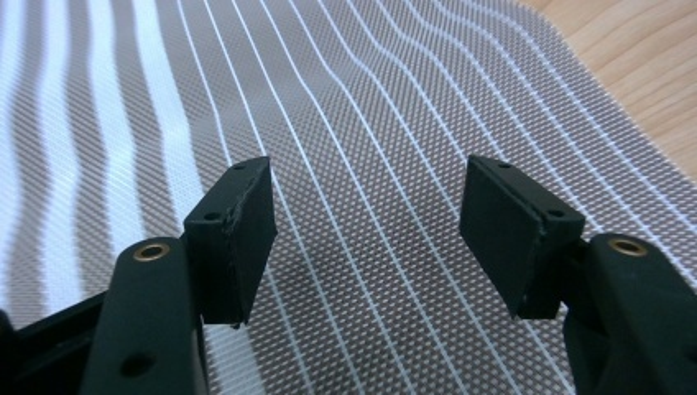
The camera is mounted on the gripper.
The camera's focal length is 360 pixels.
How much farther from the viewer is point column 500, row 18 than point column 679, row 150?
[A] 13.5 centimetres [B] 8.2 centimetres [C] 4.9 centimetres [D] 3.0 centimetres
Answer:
C
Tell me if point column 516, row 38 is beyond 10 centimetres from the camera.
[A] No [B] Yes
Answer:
B
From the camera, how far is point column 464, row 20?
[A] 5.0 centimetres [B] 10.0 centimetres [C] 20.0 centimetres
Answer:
C
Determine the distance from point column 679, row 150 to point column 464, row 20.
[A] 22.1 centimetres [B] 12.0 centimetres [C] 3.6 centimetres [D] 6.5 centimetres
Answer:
B
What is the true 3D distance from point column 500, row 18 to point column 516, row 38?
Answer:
1.5 centimetres.
